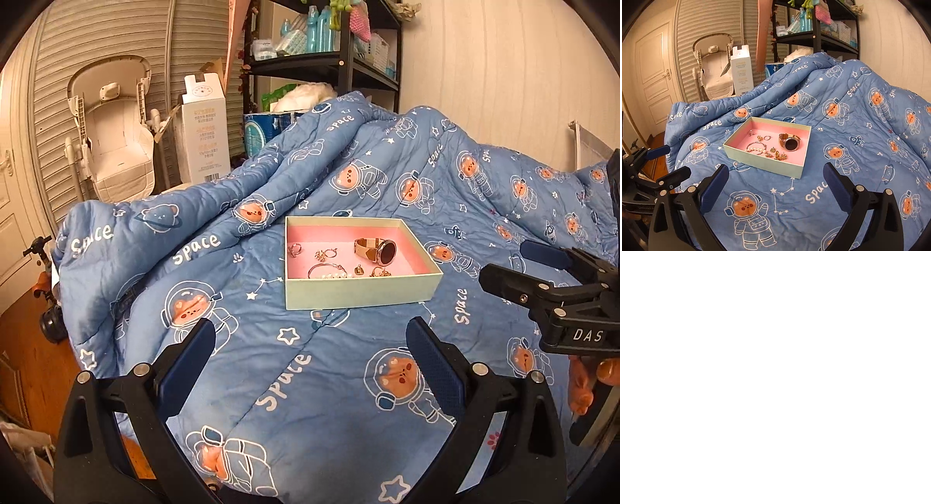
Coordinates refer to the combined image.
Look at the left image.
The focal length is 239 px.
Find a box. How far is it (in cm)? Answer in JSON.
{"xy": [360, 296], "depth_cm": 27.2}
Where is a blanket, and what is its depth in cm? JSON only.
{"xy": [294, 372], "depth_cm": 20.5}
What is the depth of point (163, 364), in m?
0.068
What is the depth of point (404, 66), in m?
1.050
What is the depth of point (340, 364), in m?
0.215
